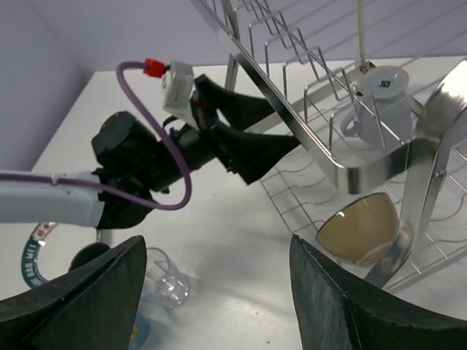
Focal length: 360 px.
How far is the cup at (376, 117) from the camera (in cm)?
56.7
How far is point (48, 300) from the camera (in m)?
0.081
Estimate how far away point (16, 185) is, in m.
0.409
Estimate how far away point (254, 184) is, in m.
0.683
